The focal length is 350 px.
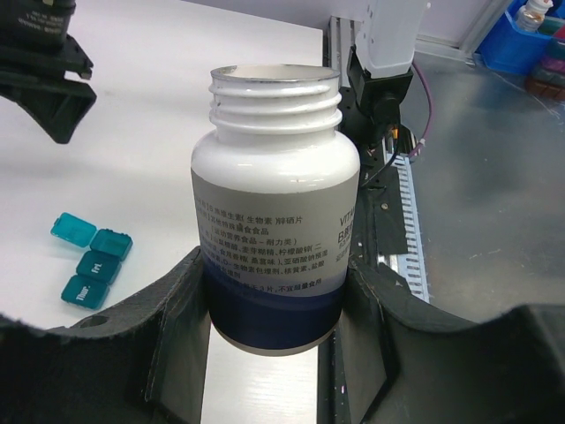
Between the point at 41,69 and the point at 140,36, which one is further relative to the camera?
the point at 140,36

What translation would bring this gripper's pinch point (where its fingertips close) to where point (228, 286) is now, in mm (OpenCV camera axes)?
(-13, 3, -46)

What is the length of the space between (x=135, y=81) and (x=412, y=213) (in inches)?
18.30

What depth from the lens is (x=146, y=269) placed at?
401 mm

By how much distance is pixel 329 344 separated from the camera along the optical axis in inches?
15.79

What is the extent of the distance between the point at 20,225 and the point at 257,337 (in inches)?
16.38

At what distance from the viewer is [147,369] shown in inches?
2.77

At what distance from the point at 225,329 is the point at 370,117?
1.369 feet

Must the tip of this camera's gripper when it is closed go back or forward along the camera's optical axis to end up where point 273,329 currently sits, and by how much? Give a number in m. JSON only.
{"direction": "back", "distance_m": 0.043}

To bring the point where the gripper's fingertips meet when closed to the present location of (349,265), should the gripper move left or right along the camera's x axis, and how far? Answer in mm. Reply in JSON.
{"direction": "right", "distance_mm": 26}

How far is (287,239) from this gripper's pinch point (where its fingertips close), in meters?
0.059

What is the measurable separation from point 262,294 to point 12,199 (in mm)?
447

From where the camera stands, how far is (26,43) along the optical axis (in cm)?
28.0

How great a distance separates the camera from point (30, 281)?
14.66 inches

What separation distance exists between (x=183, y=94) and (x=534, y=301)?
0.591m

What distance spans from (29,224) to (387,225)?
0.450 metres

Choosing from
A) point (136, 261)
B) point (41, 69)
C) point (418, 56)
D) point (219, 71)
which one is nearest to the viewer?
point (219, 71)

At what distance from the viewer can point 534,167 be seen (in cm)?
59.9

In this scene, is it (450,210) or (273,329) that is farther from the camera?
(450,210)

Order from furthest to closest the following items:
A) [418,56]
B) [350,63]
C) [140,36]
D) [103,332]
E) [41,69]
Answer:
[418,56], [140,36], [350,63], [41,69], [103,332]

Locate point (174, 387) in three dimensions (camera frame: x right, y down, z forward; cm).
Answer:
(-2.8, 4.4, 8.7)

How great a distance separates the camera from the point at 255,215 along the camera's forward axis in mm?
88

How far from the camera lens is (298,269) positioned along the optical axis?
9.7 cm

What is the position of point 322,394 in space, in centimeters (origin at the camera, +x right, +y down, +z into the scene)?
(4.3, 19.5, 37.3)

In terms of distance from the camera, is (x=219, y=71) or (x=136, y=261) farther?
(x=136, y=261)

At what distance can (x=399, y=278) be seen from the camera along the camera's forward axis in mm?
447

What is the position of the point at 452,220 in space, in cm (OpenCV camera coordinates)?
(25.1, 1.0, 51.2)
